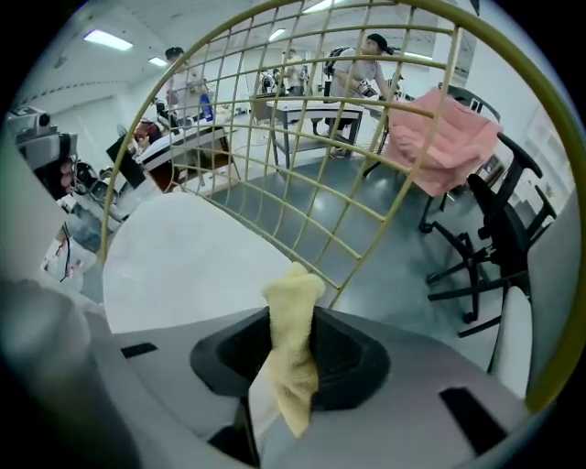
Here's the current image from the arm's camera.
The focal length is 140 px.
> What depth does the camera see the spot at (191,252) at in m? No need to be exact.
0.19m.
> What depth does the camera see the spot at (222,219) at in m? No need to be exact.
0.22m.
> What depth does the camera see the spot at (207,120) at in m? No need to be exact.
0.60m.
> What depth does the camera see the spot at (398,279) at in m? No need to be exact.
0.58m.
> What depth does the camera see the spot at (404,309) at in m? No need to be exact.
0.50m.
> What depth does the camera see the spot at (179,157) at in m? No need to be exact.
0.87m.
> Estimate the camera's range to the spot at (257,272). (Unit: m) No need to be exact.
0.18m.
